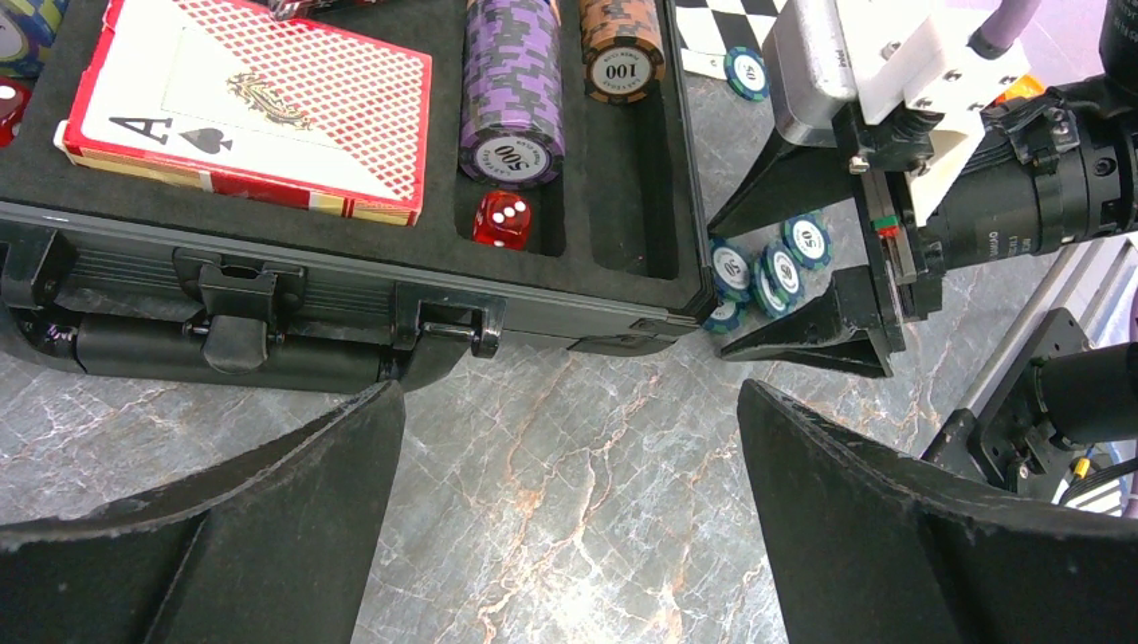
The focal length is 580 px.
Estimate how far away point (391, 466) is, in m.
0.14
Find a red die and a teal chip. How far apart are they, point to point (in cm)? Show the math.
Red die: pixel (503, 211), depth ≈ 21.0 cm
Teal chip: pixel (745, 67), depth ≈ 38.9 cm
Offset across the image ≈ 19.2 cm
Depth offset = 38.9 - 21.0 = 17.9 cm
Total distance = sqrt(offset across the image^2 + depth offset^2) = sqrt(19.2^2 + 17.9^2) = 26.2 cm
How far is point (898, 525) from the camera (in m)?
0.08
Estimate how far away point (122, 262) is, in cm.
16.2
